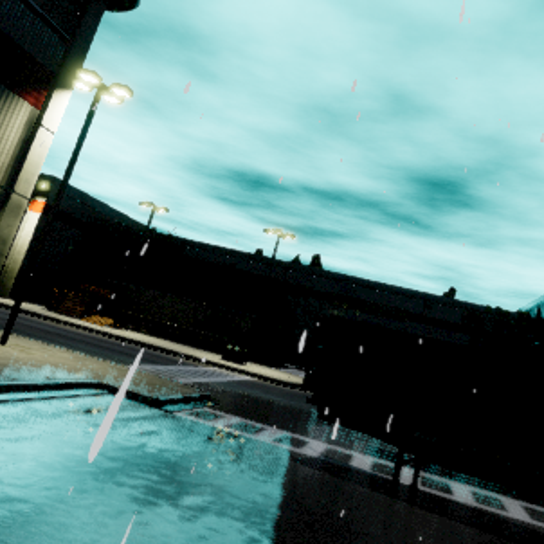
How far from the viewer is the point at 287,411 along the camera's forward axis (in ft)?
82.7

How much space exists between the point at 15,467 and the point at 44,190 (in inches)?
1810

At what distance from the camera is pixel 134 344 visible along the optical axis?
40.1 metres

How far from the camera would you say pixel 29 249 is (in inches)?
2017

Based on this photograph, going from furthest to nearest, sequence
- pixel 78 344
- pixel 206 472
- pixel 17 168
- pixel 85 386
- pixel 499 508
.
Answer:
1. pixel 78 344
2. pixel 17 168
3. pixel 85 386
4. pixel 499 508
5. pixel 206 472

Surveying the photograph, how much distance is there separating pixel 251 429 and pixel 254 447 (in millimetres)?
2633

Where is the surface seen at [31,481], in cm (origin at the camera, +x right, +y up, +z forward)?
(-340, -285, 917)

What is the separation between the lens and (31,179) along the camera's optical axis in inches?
815

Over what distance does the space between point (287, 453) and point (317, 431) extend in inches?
223

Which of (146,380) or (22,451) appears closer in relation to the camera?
(22,451)

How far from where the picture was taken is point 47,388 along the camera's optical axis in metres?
15.8

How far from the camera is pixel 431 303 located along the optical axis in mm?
63976

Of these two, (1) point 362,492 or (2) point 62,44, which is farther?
(2) point 62,44

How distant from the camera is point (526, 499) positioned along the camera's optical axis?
60.7 ft

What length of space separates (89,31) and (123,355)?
1641 cm

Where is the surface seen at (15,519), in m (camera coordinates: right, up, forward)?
(-3.02, -2.81, 7.74)

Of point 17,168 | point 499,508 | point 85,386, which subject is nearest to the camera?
point 499,508

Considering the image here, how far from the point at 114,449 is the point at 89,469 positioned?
168 centimetres

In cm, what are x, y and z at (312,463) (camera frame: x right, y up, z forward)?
(107, -463, 1567)

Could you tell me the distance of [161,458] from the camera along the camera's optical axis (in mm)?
12360

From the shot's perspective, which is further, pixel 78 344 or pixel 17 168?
pixel 78 344

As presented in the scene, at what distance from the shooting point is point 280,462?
14881 millimetres

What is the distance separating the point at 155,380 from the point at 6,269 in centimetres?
3483
